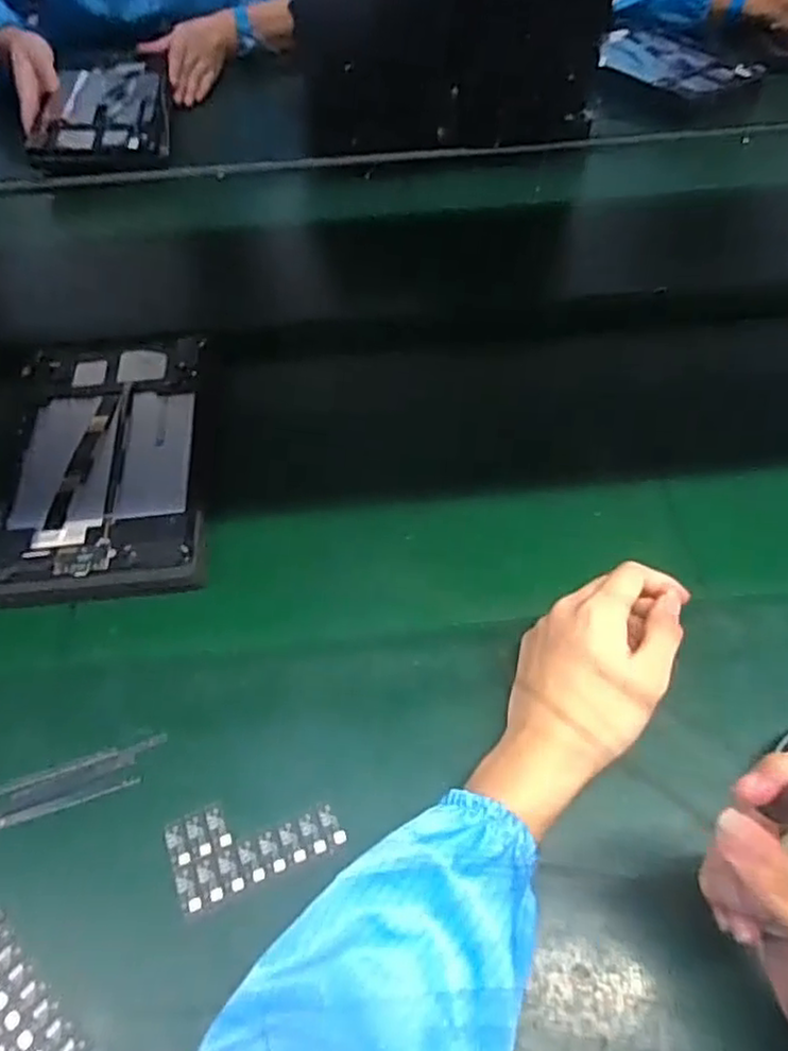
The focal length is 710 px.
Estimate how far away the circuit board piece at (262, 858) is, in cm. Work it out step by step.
Edge pixels: (173, 879), (330, 807)
Actual size ≈ 10.0 cm
Size in the image = sqrt((330 - 173)^2 + (879 - 807)^2) = 173 px
Distance = focal length * actual size / size in the image = 710 * 10.0 / 173 = 41.0 cm
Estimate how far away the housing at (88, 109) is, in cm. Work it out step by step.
Edge pixels: (25, 140), (169, 140)
Actual size ≈ 17.8 cm
Size in the image = 169 - 25 = 144 px
Distance = focal length * actual size / size in the image = 710 * 17.8 / 144 = 87.8 cm
